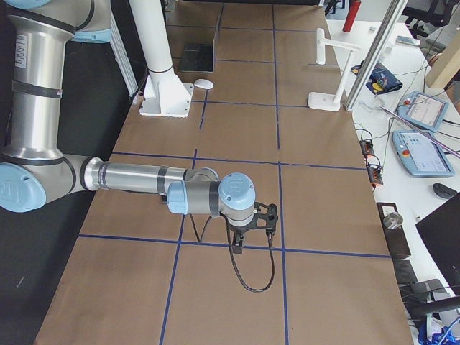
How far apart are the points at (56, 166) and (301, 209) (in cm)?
87.3
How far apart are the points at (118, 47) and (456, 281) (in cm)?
160.1
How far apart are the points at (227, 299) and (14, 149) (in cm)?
75.0
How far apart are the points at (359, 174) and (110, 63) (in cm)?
132.9
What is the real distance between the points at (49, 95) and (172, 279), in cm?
69.5
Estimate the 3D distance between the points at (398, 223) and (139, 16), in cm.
134.6
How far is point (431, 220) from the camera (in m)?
0.94
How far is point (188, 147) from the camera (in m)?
1.30
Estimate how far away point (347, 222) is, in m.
1.07
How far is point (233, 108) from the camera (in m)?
1.45
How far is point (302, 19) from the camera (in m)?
2.04
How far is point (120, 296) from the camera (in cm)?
91.5
